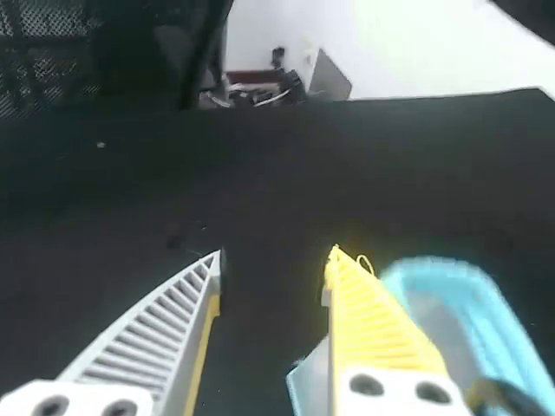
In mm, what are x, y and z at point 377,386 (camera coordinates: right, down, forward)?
(22, 38, 81)

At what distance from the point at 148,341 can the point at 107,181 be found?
1.346 feet

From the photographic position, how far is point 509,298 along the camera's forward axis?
1.280 feet

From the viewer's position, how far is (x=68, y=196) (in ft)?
1.444

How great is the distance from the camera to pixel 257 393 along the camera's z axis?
30.5 cm

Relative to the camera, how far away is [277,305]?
1.189 feet

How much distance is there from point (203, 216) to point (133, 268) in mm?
94

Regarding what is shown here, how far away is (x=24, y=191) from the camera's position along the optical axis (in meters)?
0.439

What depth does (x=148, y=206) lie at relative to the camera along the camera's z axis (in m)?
0.439

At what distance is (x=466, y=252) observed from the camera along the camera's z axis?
0.430m

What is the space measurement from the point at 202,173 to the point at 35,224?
0.612ft

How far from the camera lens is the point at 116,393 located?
0.071 metres

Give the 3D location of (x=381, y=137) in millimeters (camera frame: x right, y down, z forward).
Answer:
(166, -97, 582)

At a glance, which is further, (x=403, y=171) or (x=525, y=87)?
(x=525, y=87)

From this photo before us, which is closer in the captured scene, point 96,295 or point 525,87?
point 96,295

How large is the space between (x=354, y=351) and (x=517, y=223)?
46.5 cm

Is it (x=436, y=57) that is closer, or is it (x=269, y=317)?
(x=269, y=317)

